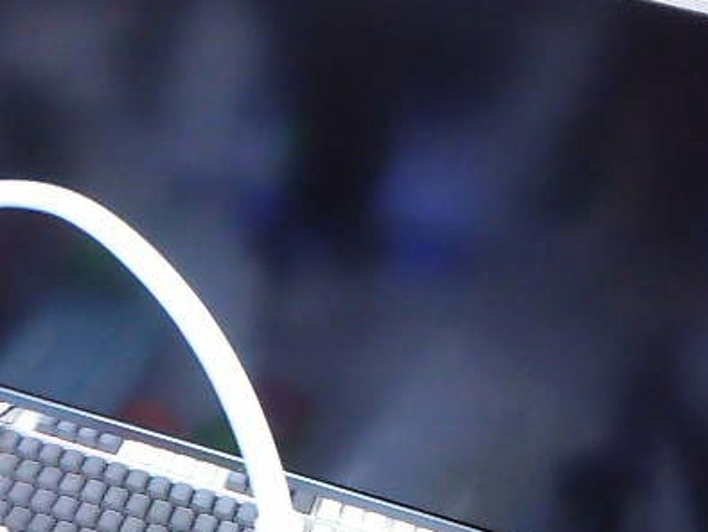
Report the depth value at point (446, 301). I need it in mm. 422 mm
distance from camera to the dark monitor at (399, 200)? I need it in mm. 391 mm
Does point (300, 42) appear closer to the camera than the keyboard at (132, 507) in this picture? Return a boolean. true
